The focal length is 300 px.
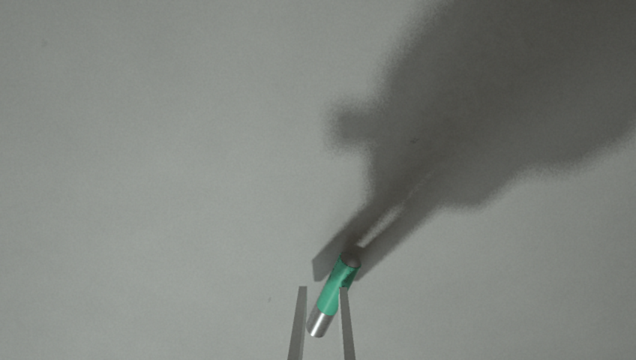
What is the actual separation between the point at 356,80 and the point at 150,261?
0.390 feet

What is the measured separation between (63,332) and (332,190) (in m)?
0.157

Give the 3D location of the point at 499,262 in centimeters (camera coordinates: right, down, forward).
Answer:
(8.4, 3.8, 14.0)

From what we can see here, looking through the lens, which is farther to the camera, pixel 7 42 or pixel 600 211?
pixel 600 211

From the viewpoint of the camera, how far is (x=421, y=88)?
0.109 metres

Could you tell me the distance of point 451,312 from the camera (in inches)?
6.00

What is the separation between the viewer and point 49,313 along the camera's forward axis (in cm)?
14.9

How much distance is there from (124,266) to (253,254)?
2.34 inches

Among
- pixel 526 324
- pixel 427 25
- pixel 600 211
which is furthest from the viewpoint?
pixel 526 324

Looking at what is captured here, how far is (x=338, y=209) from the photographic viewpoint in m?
0.128

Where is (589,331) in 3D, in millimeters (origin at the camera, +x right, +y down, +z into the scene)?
(142, 79, 159)

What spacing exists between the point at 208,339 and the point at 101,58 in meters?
0.137

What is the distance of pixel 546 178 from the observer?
124 millimetres

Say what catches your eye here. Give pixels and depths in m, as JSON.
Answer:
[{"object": "battery", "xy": [331, 294], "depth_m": 0.134}]

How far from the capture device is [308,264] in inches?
5.49

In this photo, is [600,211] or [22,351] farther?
[22,351]

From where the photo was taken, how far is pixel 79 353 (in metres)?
0.161

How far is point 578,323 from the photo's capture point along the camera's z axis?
0.514ft
